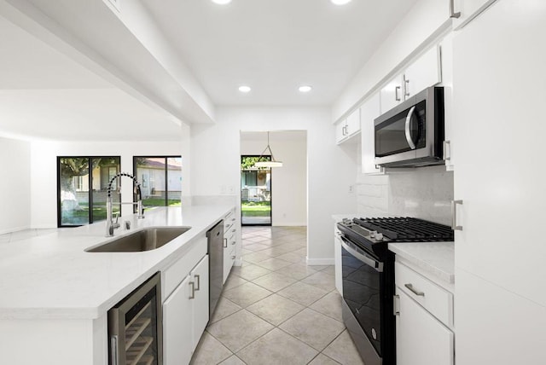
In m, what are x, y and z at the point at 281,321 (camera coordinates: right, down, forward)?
(0.08, 1.24, 2.40)

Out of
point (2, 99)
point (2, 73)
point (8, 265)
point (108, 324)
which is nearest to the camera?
point (108, 324)

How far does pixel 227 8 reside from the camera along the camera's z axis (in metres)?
1.79

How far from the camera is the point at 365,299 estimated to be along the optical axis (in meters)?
1.73

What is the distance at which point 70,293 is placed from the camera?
87cm

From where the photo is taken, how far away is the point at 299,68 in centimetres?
275

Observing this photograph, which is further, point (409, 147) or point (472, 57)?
point (409, 147)

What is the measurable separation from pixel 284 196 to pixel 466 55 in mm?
6849

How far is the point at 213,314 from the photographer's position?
8.21 ft

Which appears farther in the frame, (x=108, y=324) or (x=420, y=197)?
(x=420, y=197)

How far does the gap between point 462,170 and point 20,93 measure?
5001mm

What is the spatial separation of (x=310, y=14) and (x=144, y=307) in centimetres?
200

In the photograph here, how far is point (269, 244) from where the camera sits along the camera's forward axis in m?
5.43

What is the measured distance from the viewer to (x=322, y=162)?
4.04 metres

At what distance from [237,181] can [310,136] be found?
128 centimetres

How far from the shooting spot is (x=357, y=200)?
3.91 m

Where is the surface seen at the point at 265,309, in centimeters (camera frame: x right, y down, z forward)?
(-7, 124, 264)

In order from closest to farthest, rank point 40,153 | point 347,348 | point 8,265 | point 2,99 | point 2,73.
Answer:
point 8,265
point 347,348
point 2,73
point 2,99
point 40,153

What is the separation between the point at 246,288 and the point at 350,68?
8.77ft

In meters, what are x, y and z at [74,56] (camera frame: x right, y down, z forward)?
(-1.26, -0.80, 1.71)

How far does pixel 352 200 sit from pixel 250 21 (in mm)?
2869

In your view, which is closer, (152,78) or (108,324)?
(108,324)

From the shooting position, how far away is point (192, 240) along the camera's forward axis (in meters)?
1.75
